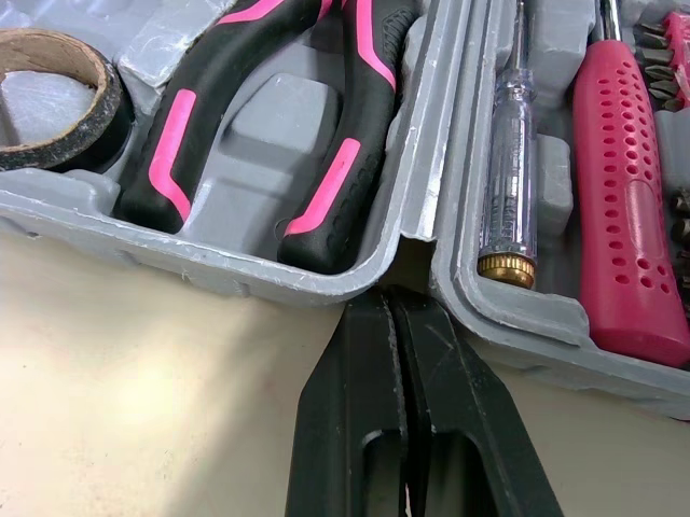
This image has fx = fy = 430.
Which sits closer to the camera, pixel x=554, y=97 or pixel x=403, y=365, in this frame?
=> pixel x=403, y=365
Please determine how far apart pixel x=10, y=71 and pixel x=411, y=212 are. (Unit: cm)
=> about 10.4 cm
Let me know the depth of pixel x=580, y=227. (Unit: cm)
=> about 10.4 cm
If I drew a straight line from pixel x=554, y=97 to pixel x=120, y=255, how long would it be? (Unit: cm)
=> about 12.6 cm
How far is pixel x=10, y=71 from me, looking through this camera? (Unit: cm)
=> about 10.2 cm
Could you estimate how far pixel x=258, y=362 is from the camera? (Unit: cm)
=> about 9.8 cm
What distance is pixel x=120, y=255 from the camera at? (Unit: cm)
=> about 9.0 cm
